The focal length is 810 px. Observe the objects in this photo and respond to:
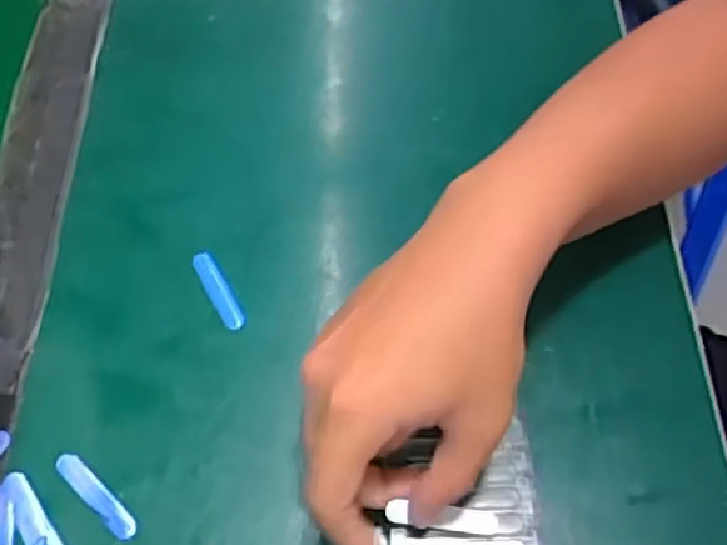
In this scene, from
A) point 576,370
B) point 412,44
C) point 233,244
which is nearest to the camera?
point 576,370

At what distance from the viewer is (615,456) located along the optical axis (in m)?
0.388

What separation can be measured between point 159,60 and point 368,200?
17.5 centimetres

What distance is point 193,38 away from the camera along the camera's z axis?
543 millimetres

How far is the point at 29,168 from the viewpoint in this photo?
0.472m

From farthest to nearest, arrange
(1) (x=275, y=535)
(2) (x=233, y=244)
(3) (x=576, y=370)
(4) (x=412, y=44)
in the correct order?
(4) (x=412, y=44), (2) (x=233, y=244), (3) (x=576, y=370), (1) (x=275, y=535)

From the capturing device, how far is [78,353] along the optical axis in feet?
1.357

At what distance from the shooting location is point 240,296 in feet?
1.425

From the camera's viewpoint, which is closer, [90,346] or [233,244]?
[90,346]

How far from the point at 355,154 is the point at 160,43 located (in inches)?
6.19

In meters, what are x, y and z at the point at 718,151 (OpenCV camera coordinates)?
(0.179, -0.061, 0.408)

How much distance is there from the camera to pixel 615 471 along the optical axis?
1.258ft

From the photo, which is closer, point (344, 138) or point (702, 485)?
point (702, 485)

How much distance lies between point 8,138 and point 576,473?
1.226 feet

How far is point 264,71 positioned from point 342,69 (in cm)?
5.1

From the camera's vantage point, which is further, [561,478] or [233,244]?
[233,244]

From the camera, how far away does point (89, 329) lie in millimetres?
421

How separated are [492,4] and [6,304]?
36.6cm

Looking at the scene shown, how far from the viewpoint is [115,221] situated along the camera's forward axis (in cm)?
46.2

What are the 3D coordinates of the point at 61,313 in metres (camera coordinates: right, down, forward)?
(-0.158, 0.021, 0.427)

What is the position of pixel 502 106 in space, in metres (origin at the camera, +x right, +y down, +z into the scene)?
(0.088, -0.105, 0.513)

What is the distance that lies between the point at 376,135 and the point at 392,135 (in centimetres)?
1.0

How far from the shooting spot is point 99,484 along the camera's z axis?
1.249 feet
